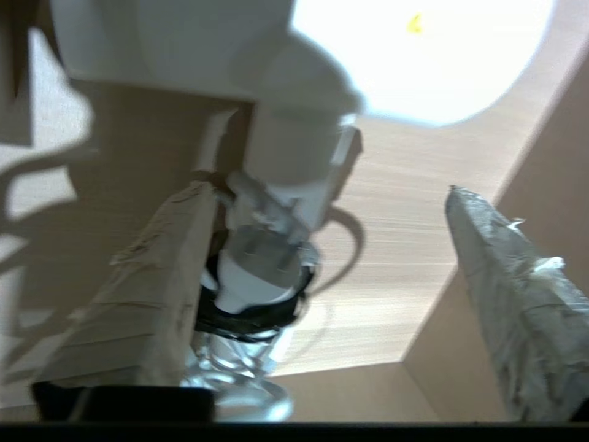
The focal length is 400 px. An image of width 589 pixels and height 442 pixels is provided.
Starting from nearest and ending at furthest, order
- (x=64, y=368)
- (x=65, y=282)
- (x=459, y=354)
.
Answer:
(x=64, y=368)
(x=65, y=282)
(x=459, y=354)

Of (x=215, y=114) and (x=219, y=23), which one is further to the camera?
(x=215, y=114)

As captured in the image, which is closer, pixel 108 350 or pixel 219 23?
pixel 108 350

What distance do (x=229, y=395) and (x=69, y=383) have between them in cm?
13.0

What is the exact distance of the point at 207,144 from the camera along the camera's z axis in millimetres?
174

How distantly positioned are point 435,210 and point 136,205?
16.9cm

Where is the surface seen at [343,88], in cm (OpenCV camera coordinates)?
(1.4, -3.9, 11.5)

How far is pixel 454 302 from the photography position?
0.900ft

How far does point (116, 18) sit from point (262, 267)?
8.8cm

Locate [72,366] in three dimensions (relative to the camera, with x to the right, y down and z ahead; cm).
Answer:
(-4.1, 2.7, 7.2)

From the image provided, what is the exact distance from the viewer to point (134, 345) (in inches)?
2.96

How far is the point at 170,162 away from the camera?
172mm

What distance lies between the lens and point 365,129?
19.3 centimetres

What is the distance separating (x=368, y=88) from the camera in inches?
4.57

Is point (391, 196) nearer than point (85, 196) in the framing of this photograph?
No

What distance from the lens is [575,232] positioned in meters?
0.21

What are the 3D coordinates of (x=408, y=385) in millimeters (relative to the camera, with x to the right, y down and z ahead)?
(88, 126, 300)

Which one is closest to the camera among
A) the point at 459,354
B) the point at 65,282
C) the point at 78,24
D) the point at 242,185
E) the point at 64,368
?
the point at 64,368

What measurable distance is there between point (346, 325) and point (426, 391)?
8.7 centimetres

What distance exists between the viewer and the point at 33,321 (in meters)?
0.19

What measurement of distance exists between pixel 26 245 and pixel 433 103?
0.562ft

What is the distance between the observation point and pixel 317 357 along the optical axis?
280mm
